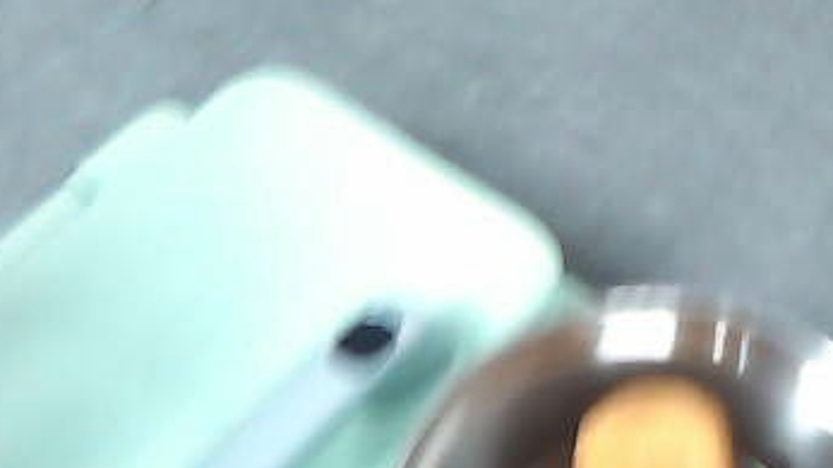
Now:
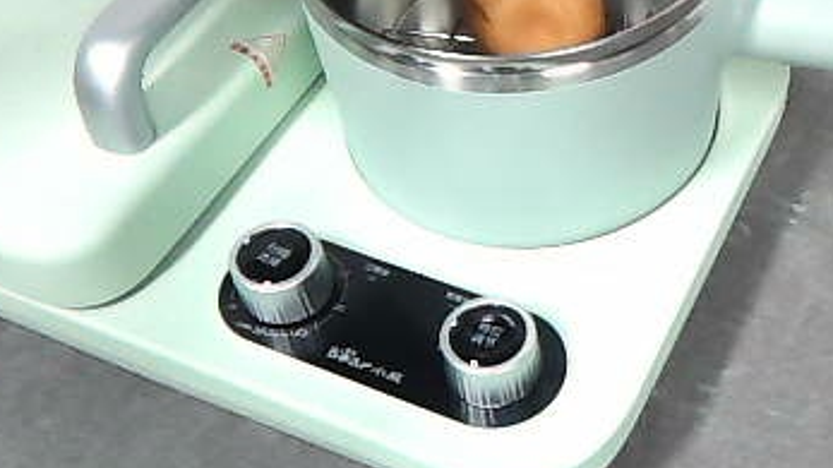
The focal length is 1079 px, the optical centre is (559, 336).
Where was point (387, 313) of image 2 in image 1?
out of view
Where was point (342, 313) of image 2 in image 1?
out of view
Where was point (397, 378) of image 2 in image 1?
out of view
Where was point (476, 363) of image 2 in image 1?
out of view
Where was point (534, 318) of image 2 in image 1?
out of view
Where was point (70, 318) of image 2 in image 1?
out of view
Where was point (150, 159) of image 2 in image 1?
out of view
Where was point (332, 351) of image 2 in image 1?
out of view
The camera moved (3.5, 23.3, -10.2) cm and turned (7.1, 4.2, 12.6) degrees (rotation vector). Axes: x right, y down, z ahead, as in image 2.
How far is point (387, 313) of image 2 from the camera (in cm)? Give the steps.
Same point in image 1: out of view, so can't triangulate
Depth: about 38.8 cm
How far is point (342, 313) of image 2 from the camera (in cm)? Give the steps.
Same point in image 1: out of view, so can't triangulate
Depth: about 38.9 cm
